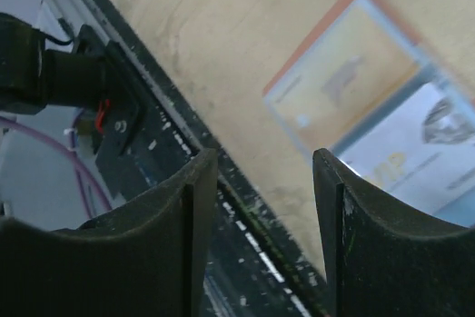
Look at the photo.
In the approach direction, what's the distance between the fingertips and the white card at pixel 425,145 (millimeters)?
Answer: 22 mm
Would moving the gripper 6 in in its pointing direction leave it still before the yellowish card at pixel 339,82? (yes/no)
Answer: no
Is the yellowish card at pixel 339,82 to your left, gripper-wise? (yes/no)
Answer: no
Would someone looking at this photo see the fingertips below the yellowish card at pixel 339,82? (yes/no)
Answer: yes
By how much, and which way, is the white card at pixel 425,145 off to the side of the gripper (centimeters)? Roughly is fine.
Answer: 8 cm to the right
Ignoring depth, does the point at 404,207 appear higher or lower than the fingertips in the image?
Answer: lower
